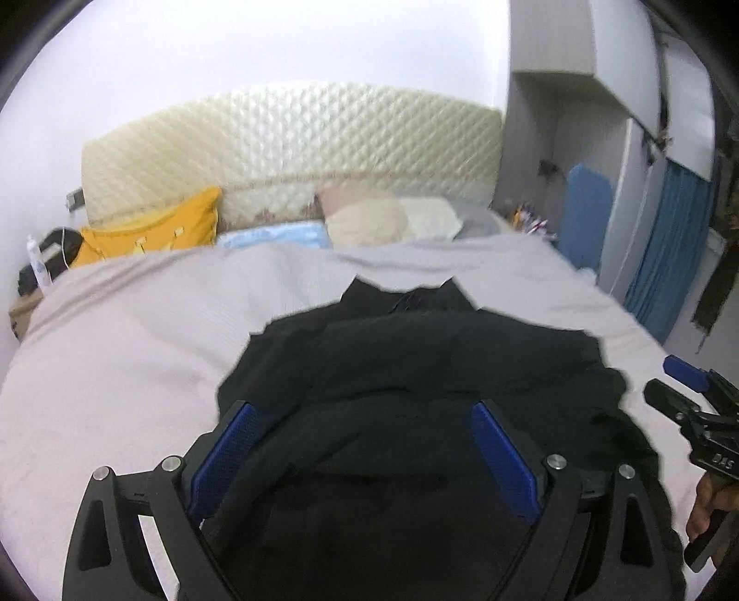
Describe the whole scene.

A black garment is laid out on a bed with a pale cover and a curved, padded headboard. Pillows rest along the head of the bed, and cabinets and a blue curtain are on the right. Black gripper jaws with blue pads reach in from the bottom, and a hand holds a similar gripper at the right edge.

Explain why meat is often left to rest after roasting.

Resting lets the juices settle back through the meat so that fewer run out when it is cut.

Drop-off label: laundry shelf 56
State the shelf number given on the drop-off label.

The label gives shelf number 56.

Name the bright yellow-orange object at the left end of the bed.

A pillow.

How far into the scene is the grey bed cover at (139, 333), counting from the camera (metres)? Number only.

0.414

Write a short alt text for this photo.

A dark garment lies spread on a pale bed, with black and blue gripper jaws in the foreground.

